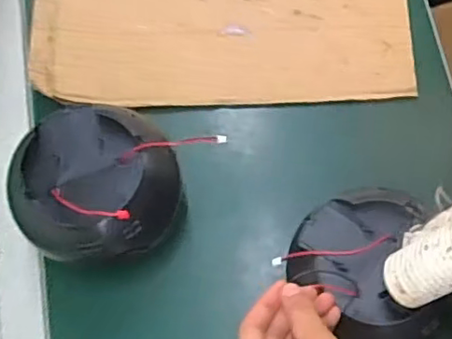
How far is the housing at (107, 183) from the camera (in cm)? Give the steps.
Edges: (7, 185), (183, 185)
Physical span ≈ 14.5 cm
Span in pixels = 183 - 7 = 176 px
Focal length ≈ 610 px
Depth = focal length × physical span / span in pixels = 610 × 14.5 / 176 = 50.3 cm
